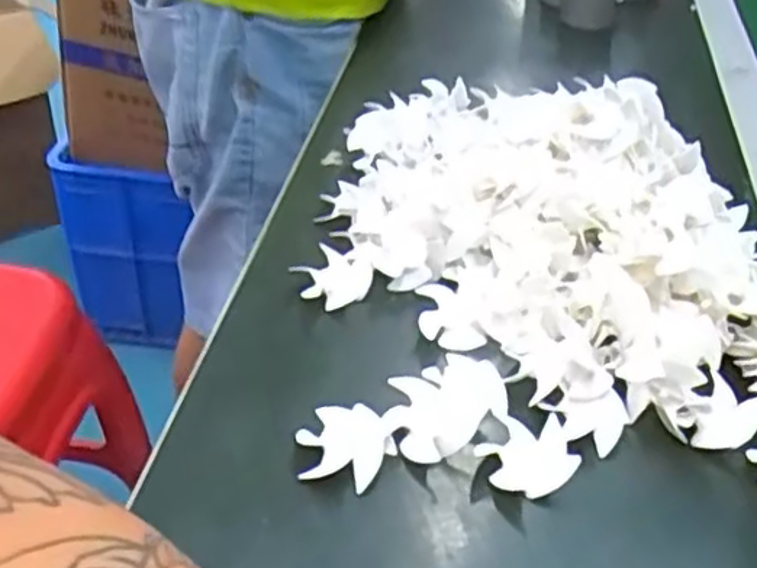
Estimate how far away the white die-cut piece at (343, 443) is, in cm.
38.3
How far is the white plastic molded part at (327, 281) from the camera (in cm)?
47.7
